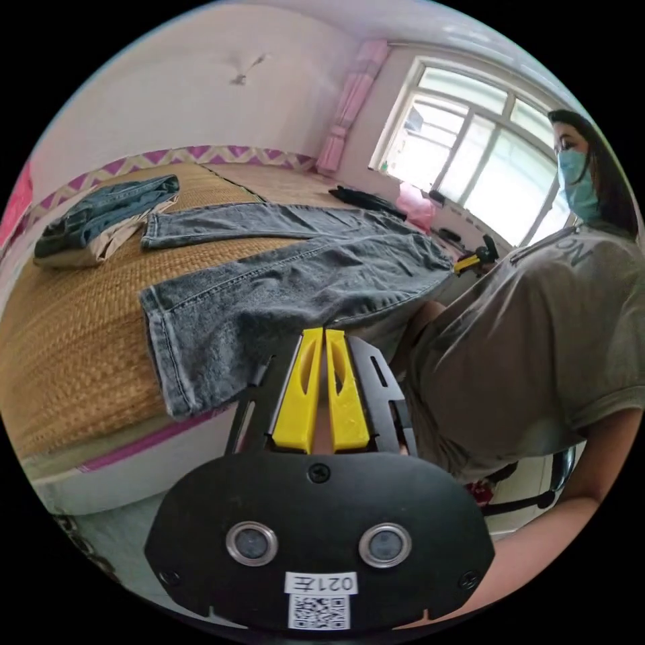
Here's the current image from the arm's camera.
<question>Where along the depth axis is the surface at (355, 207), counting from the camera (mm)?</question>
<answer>1408 mm</answer>
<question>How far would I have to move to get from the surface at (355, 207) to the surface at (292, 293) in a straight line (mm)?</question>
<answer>1381 mm</answer>
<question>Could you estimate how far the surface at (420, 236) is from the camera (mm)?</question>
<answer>1238 mm</answer>
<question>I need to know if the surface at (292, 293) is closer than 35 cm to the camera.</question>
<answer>no</answer>
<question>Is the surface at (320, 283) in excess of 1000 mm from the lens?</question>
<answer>no</answer>
